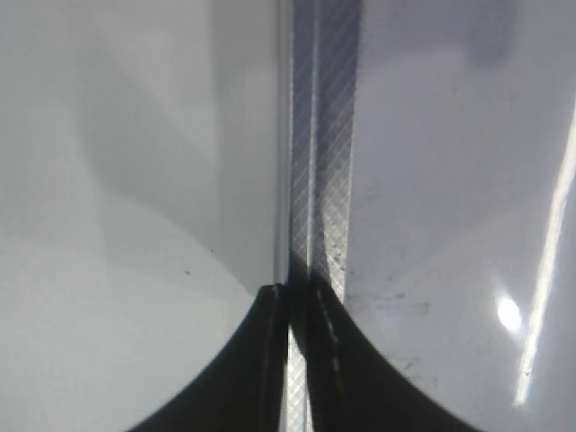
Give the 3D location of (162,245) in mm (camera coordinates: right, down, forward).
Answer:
(-34, 12, 121)

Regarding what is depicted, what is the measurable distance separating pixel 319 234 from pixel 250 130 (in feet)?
0.109

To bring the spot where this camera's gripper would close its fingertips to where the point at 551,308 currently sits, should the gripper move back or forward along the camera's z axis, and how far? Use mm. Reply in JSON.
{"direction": "forward", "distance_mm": 22}

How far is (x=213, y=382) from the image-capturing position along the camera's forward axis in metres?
0.073

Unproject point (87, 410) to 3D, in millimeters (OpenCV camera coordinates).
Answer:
(-61, 64, 135)

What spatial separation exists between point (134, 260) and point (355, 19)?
3.29 inches

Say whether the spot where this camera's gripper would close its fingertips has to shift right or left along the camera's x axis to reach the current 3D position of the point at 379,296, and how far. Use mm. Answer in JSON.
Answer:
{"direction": "right", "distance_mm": 24}

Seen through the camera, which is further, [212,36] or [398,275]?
[398,275]

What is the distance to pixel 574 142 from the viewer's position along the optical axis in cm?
12.3

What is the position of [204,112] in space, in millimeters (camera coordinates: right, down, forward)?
(-21, -22, 110)

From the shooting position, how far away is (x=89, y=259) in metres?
0.119

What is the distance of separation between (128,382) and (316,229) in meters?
0.074

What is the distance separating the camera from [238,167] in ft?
0.382

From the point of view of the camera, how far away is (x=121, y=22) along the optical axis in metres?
0.100

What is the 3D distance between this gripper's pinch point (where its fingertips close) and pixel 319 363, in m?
0.032

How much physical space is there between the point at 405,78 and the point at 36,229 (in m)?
0.100

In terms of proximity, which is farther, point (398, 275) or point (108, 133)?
point (398, 275)

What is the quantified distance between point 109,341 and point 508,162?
122 mm

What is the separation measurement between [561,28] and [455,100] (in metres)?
0.031

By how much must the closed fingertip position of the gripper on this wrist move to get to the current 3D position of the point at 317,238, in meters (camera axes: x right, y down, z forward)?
(0.005, -0.025, 0.000)

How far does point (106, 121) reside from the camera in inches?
4.22

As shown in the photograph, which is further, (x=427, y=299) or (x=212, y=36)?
(x=427, y=299)

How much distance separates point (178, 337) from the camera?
0.432 feet

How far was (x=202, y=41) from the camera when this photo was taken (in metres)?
0.105

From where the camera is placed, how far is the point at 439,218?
12.4 centimetres
